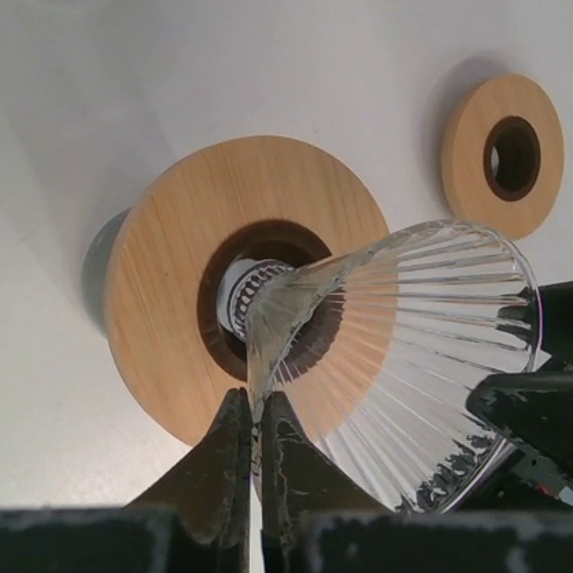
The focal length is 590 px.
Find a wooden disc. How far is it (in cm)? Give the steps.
Pixel: (255, 180)
Endpoints: (120, 373), (323, 150)
Apparent span = √((323 − 120)² + (373 − 150)²) = 302 px
Physical span ≈ 10.8 cm
Depth = focal length × physical span ÷ apparent span = 590 × 10.8 ÷ 302 = 21.1 cm
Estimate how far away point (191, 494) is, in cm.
8.1
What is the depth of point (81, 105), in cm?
30.6
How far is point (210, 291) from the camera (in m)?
0.204
